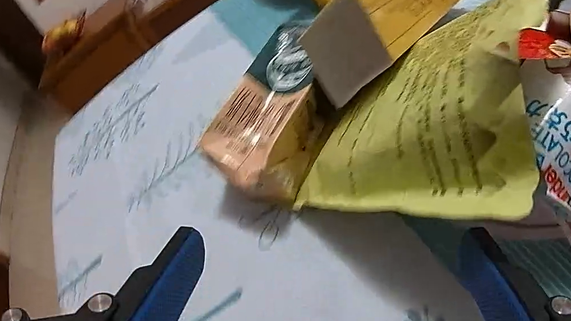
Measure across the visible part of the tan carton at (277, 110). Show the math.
True span ~ 5.7 cm
Edges: (238, 84), (319, 139)
Span in pixels = sqrt((319 - 238)**2 + (139 - 84)**2) = 98 px
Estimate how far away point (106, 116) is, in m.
0.307
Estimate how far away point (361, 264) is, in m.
0.157
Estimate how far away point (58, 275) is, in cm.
20.7
